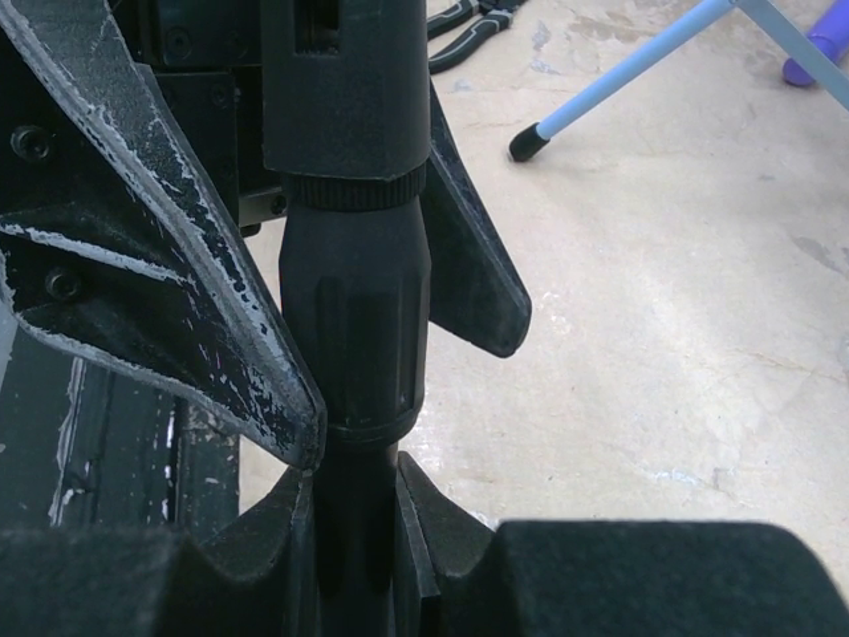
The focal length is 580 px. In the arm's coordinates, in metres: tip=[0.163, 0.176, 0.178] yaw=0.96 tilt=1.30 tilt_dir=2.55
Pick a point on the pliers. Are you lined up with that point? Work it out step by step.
Pliers: at (446, 60)
Where the gripper would land, going straight down: (355, 467)
Error right in the picture ≈ 0.064 m
Error up in the picture ≈ 0.397 m
Picture right, in the arm's axes = (cos(yaw), sin(yaw)) = (cos(0.96), sin(0.96)) = (0.574, 0.819)
Picture up, in the arm's axes = (-sin(yaw), cos(yaw)) = (-0.819, 0.574)
Move = error right × picture right + error up × picture up = 0.064 × (0.574, 0.819) + 0.397 × (-0.819, 0.574) = (-0.288, 0.280) m
Target = tip + move = (0.163, 0.176) + (-0.288, 0.280) = (-0.125, 0.456) m
Distance to move = √((-0.288)² + 0.280²) = 0.402 m
Lined up (within 0.02 m)? 0.402 ≥ 0.02, so no
